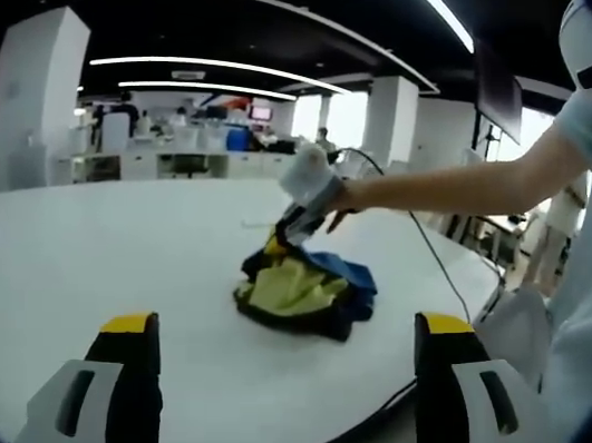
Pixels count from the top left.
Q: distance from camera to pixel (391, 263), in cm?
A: 58.2 cm
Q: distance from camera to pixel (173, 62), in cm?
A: 425.0 cm
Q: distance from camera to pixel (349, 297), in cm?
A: 39.5 cm
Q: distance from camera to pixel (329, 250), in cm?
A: 60.4 cm
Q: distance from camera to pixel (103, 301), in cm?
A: 28.0 cm
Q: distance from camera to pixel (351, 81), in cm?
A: 498.8 cm
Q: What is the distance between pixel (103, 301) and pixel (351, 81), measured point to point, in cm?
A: 615.6 cm
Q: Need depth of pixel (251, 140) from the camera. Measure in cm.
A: 261.9 cm
